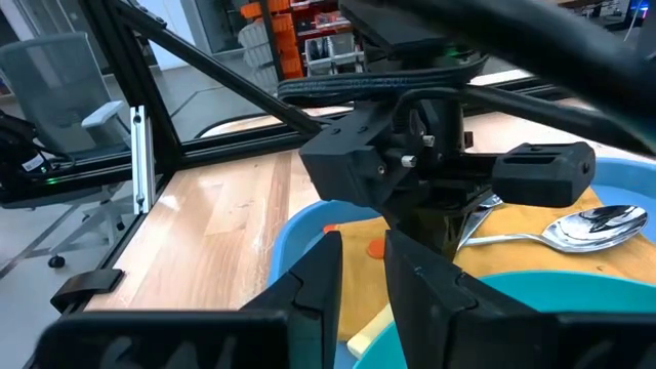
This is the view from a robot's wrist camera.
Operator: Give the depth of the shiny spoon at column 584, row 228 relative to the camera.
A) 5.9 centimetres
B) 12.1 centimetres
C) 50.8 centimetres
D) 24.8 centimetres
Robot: D)
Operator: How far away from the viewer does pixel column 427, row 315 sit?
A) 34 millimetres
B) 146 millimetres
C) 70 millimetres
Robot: C)
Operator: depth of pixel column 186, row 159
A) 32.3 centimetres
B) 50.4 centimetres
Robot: B)
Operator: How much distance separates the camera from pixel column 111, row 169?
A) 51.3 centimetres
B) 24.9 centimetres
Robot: A)
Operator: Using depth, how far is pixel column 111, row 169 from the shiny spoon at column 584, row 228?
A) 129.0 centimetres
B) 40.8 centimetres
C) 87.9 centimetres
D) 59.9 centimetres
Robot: D)
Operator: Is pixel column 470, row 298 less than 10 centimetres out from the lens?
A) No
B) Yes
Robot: B)
